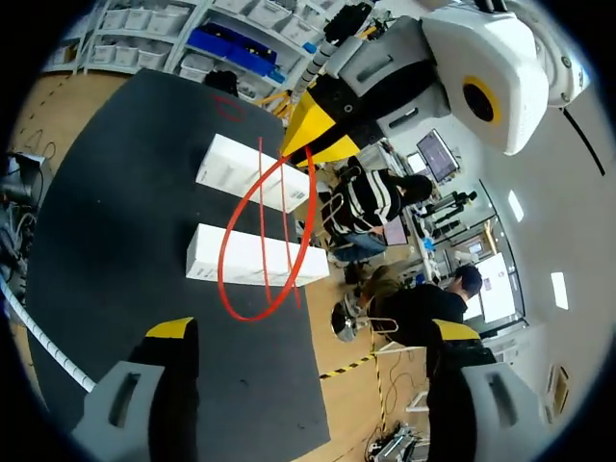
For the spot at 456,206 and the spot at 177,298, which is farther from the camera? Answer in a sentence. Ranking the spot at 456,206 and the spot at 177,298 by depth, the farther comes out as the spot at 456,206.
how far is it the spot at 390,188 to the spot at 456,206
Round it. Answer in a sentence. Taking depth into account, the spot at 390,188 and the spot at 456,206 are 122 inches apart.
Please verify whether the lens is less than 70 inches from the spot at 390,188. yes
